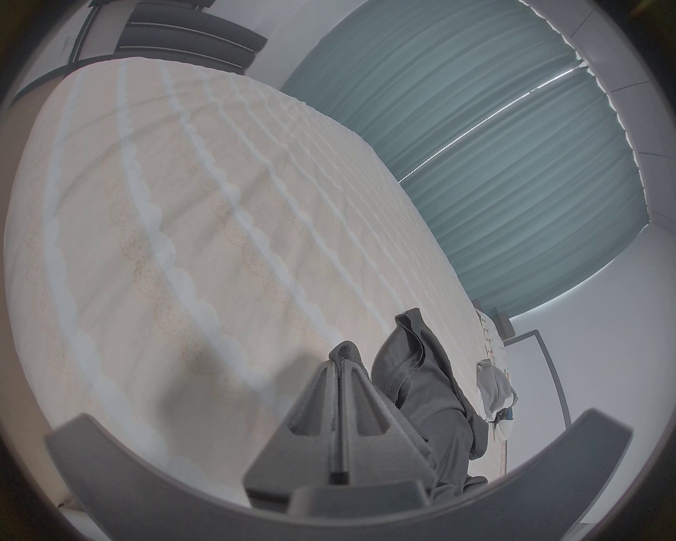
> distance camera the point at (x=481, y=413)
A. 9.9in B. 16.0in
B. 16.0in
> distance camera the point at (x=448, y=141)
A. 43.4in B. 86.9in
A. 43.4in
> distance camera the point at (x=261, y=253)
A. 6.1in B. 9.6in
A. 6.1in
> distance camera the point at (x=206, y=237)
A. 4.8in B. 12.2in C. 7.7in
A. 4.8in
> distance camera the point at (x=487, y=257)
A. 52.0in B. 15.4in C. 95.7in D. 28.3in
A. 52.0in
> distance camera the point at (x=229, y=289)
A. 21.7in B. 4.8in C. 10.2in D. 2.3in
B. 4.8in
